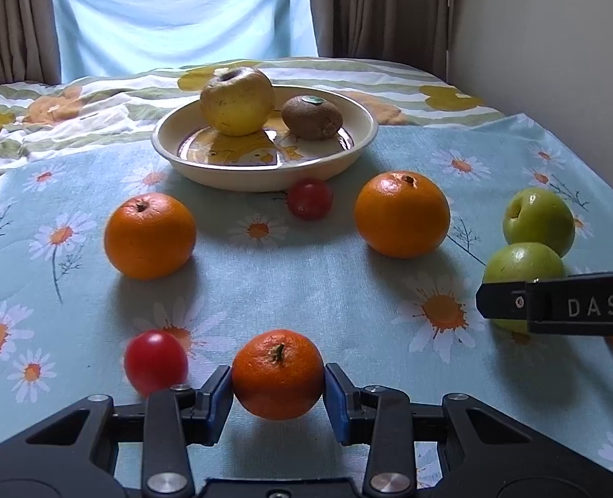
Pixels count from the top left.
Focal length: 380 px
- the mandarin at (x=277, y=374) distance from lens: 5.2 inches
- the kiwi distance from viewpoint: 13.1 inches
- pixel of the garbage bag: Garbage bag not visible
